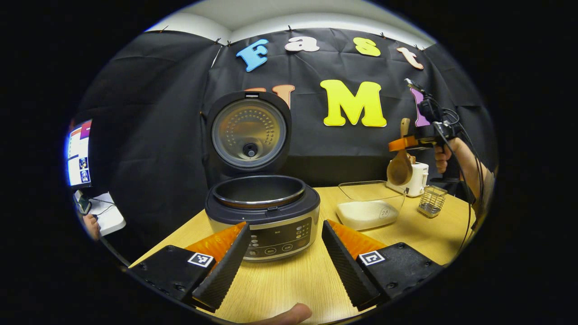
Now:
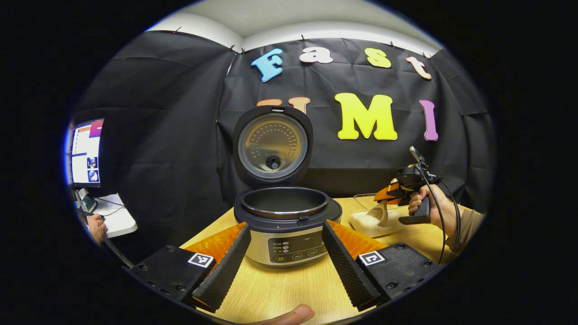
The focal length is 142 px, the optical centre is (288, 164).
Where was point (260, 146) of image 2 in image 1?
[235, 133]
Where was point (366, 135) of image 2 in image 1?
[354, 122]
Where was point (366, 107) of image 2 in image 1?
[353, 94]
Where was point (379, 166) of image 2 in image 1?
[368, 154]
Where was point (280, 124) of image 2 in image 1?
[255, 110]
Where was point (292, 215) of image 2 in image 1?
[266, 205]
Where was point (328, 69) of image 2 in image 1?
[313, 57]
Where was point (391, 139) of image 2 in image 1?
[380, 126]
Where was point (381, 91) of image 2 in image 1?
[369, 79]
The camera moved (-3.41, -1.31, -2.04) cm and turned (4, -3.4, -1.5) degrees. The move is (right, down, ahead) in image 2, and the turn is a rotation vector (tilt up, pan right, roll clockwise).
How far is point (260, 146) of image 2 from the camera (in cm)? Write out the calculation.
Match in image 1: (235, 133)
Lens distortion: too large to triangulate
Depth by eye: about 35.3 cm
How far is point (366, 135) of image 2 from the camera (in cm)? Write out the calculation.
Match in image 1: (354, 122)
Lens distortion: too large to triangulate
Depth by eye: about 59.9 cm
